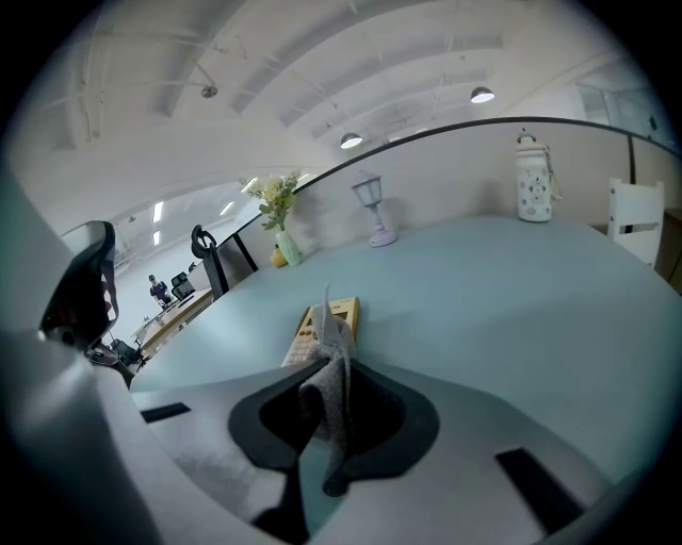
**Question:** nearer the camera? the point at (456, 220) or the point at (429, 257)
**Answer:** point at (429, 257)

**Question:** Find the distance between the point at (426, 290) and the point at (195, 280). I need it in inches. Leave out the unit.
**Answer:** 87.2

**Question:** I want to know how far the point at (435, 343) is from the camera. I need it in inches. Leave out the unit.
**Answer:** 5.0

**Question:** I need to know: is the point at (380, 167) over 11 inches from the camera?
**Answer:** Yes

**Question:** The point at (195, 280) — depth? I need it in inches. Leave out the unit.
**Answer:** 58.8

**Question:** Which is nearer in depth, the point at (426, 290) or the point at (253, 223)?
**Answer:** point at (426, 290)

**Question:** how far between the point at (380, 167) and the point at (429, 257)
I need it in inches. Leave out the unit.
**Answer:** 12.2

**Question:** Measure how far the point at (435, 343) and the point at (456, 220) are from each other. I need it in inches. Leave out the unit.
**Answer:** 14.9

